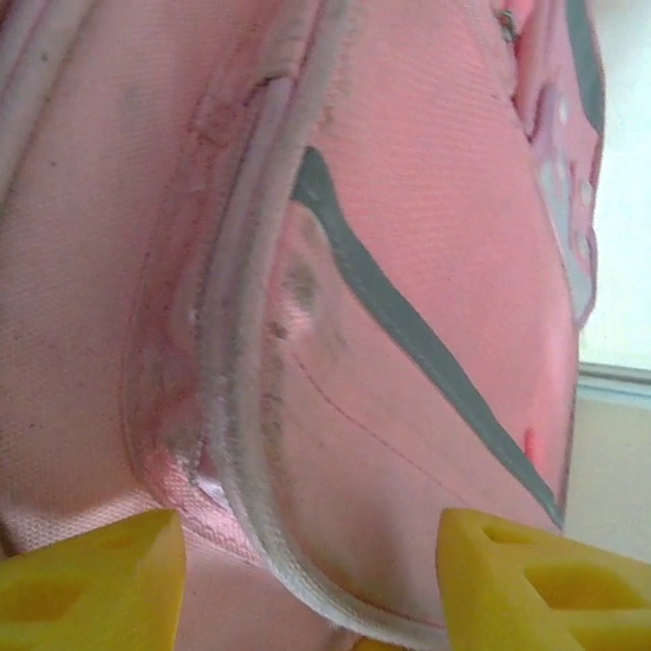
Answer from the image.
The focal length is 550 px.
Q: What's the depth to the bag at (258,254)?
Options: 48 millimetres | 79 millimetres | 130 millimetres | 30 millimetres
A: 79 millimetres
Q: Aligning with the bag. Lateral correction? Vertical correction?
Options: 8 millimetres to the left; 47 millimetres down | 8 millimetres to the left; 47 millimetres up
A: 8 millimetres to the left; 47 millimetres up
